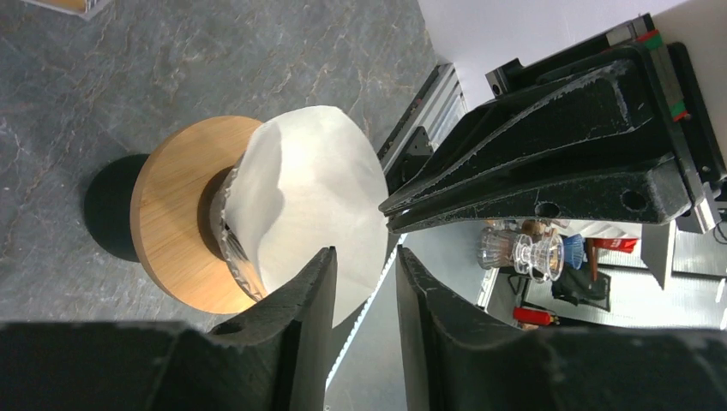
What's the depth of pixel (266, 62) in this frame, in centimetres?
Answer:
41.0
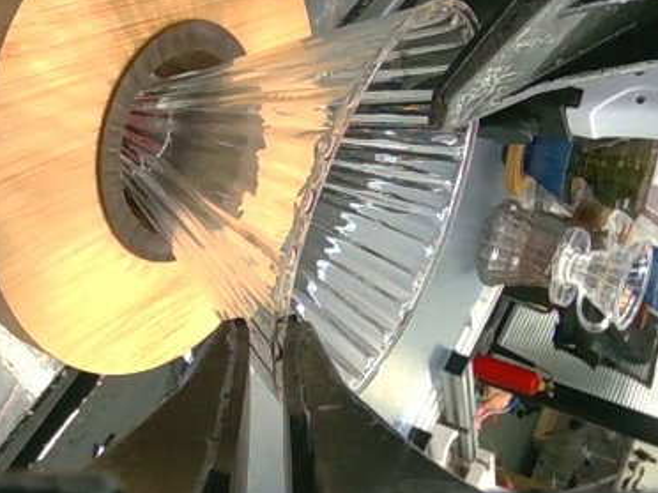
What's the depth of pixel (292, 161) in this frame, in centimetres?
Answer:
14.7
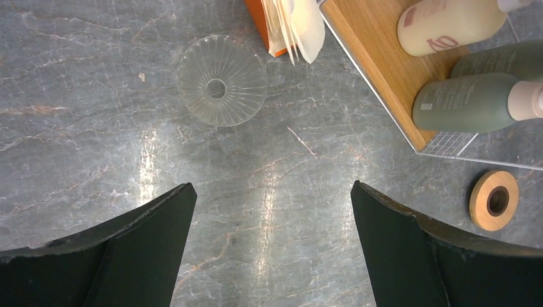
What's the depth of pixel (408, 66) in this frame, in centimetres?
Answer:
44.4
